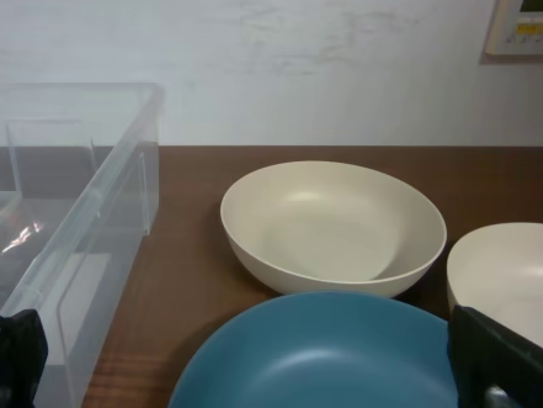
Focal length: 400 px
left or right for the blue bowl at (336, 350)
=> Right
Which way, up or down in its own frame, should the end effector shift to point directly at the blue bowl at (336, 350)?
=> Down
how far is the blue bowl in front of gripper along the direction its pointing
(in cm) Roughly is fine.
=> About 13cm
